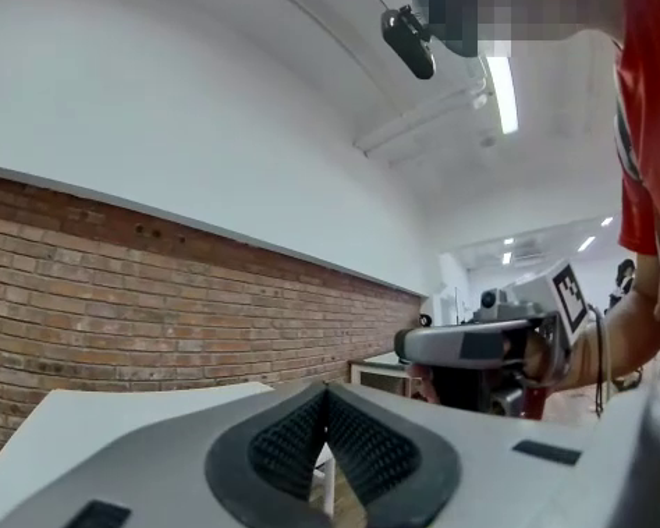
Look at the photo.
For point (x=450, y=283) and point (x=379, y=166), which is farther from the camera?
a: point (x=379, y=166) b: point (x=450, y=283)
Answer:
b
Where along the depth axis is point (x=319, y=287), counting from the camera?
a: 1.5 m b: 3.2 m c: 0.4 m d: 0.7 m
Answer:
a
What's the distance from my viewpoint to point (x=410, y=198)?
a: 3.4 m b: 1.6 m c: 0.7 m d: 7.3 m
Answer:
a
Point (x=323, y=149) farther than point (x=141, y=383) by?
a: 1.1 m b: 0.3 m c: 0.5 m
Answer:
a
